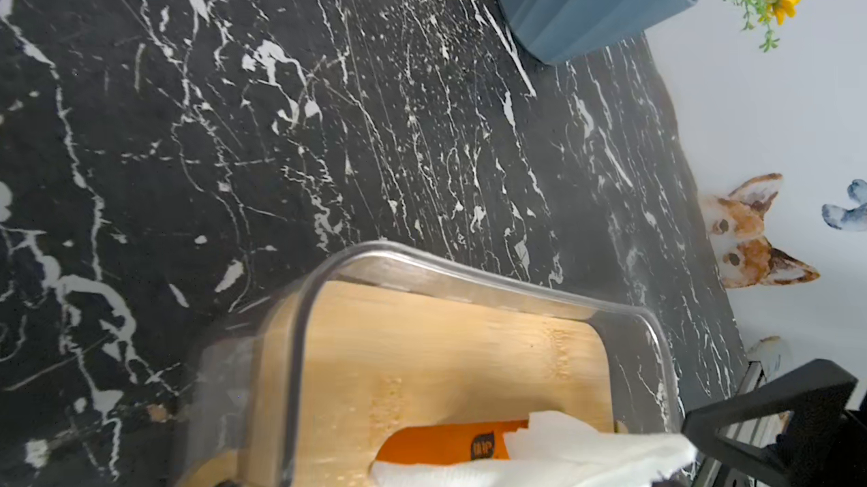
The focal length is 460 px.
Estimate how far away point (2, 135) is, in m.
0.150
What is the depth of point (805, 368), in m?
0.237
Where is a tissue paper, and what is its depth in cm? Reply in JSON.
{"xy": [573, 470], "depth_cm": 14.1}
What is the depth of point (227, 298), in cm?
18.6
